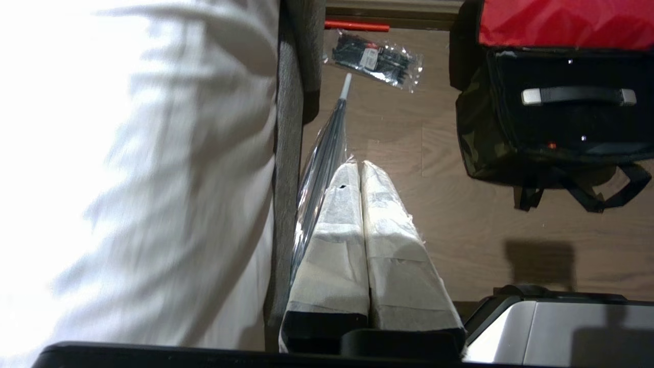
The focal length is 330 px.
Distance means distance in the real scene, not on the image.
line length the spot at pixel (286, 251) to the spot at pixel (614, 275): 67.6 cm
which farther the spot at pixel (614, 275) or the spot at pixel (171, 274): The spot at pixel (614, 275)
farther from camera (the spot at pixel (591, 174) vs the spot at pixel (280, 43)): The spot at pixel (591, 174)
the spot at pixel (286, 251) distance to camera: 48.1 cm
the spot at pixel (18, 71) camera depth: 14.3 cm
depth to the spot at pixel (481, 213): 70.3 cm
